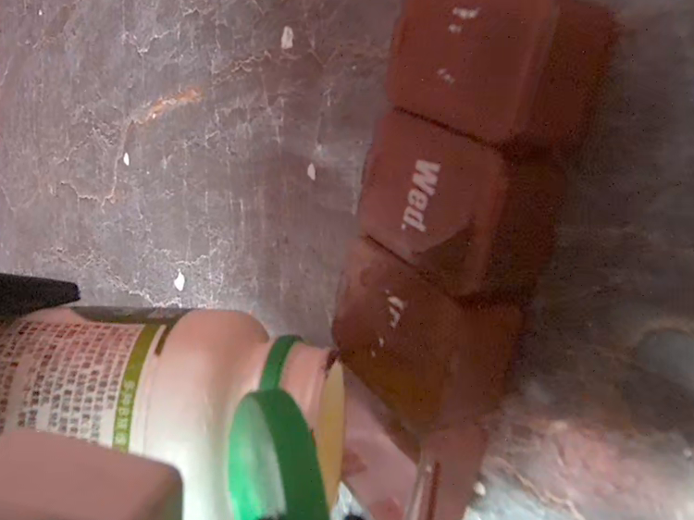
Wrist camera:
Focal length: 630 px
In the wrist camera image, does the green cap at (284, 489) need to be moved right or left to be at the white bottle?
(A) right
(B) left
B
Imagine someone sliding the brown pill box at (463, 207) over to the white bottle. Right or left, in the image?
(A) left
(B) right
A
Which is it for the white bottle to reach the green cap at (284, 489): farther from the camera, or closer to it?
(A) closer
(B) farther
A
In this photo, which way must the green cap at (284, 489) travel vertically to reach the brown pill box at (463, 207): up or down?
(A) up
(B) down
A
The brown pill box at (463, 207) stays where it is. Does the white bottle need to move up or down in the image to get there?
(A) down
(B) up
B
Does the brown pill box at (463, 207) come in narrower than 6 cm?
(A) No
(B) Yes
B
